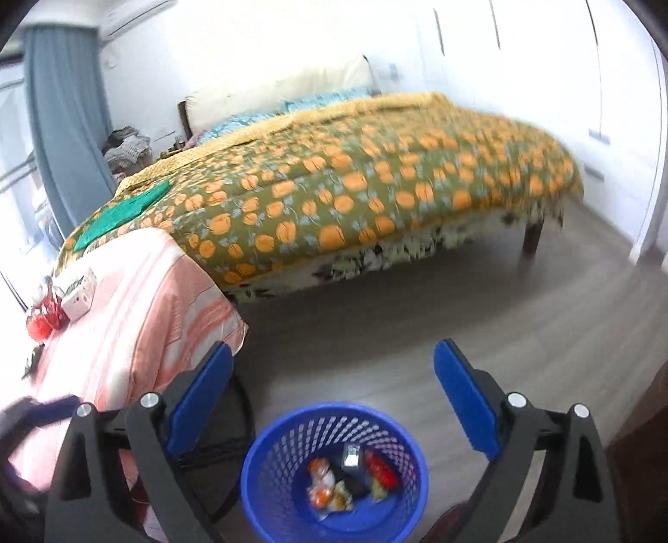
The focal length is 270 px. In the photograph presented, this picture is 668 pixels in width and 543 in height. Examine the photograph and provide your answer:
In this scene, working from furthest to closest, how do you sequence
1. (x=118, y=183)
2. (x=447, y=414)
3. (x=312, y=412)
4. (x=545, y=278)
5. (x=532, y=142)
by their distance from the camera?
(x=118, y=183) > (x=545, y=278) > (x=532, y=142) > (x=447, y=414) > (x=312, y=412)

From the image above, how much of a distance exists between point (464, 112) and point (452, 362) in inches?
45.76

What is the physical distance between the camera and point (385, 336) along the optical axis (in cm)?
72.2

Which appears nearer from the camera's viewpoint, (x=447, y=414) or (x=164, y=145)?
(x=447, y=414)

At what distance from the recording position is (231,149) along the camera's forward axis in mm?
970

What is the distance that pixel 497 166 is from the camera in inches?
20.93

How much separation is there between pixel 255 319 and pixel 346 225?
516 mm

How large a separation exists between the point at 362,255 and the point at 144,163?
2.472m

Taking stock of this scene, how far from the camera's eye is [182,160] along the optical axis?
1.041 meters

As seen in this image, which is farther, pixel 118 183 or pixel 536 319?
pixel 118 183

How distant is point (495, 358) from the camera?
58.7cm

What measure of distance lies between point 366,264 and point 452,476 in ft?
1.866

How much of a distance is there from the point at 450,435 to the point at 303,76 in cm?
247.2

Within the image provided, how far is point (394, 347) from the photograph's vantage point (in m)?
0.689

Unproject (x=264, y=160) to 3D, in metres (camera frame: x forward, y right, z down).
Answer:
(0.644, -0.183, -0.296)

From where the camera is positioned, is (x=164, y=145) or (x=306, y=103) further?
(x=164, y=145)

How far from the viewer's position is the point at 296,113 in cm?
114.3

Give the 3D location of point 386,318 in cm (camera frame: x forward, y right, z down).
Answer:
(77.0, 15.8, 13.9)

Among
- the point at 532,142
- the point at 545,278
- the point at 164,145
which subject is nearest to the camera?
the point at 532,142

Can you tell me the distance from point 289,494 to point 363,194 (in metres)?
0.612

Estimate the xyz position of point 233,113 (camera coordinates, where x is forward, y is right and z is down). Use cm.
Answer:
(184.1, -84.7, -134.6)

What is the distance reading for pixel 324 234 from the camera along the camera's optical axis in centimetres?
51.1

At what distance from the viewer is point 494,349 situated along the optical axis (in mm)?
611
